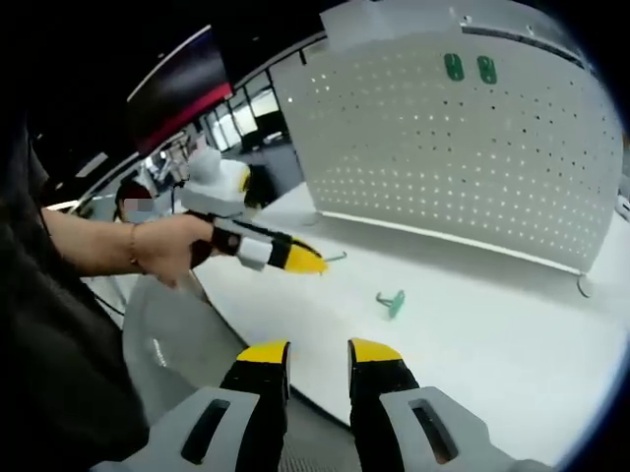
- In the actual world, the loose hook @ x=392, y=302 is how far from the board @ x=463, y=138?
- About 28 centimeters.
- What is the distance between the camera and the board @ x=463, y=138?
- About 23 centimeters.
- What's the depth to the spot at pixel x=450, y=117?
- About 22 centimeters.
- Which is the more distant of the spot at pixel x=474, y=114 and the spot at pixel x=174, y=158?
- The spot at pixel x=174, y=158.
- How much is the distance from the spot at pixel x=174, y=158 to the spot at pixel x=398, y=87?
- About 481 centimeters.
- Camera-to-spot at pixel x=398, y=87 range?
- About 24 centimeters.
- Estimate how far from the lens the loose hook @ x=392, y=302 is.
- About 29 centimeters.
